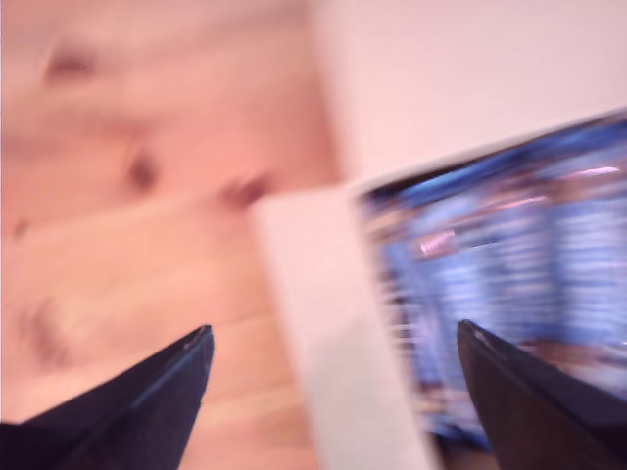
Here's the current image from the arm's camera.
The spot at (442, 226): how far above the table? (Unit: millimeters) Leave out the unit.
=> 61
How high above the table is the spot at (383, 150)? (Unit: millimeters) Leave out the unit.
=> 91
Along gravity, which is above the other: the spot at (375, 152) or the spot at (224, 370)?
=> spot at (375, 152)
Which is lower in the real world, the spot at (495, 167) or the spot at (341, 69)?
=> spot at (495, 167)
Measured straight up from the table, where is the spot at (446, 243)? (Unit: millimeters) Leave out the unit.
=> 61
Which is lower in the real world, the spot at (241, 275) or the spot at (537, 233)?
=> spot at (241, 275)
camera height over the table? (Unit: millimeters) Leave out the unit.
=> 307
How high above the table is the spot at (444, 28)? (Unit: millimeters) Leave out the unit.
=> 112
